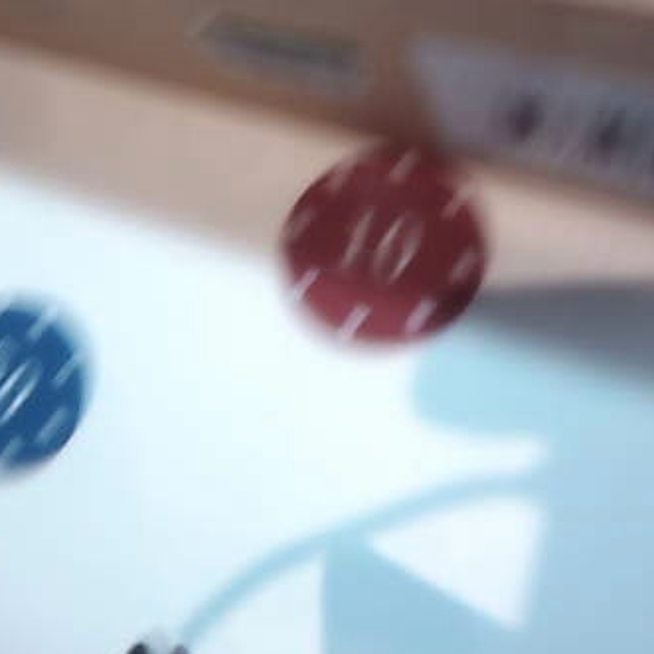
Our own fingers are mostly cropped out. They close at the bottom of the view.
How far forward must the end effector still travel before its fingertips draw level with the long brown cardboard box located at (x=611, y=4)? Reply in plain English. -> Counting only the direction the gripper points, the long brown cardboard box is ahead of the jaw tips by 1.5 in.
How far do the fingertips need to slide left or right to match up with the red chip? Reply in plain English. -> Centering the tool tip on the red chip calls for a sideways translation of 1.3 in right.
how far to strafe and how far to raise or lower to aim at the long brown cardboard box
Reply in plain English. -> Pointing the fingers straight at the long brown cardboard box calls for a shift of 1.9 in right and 2.3 in up.
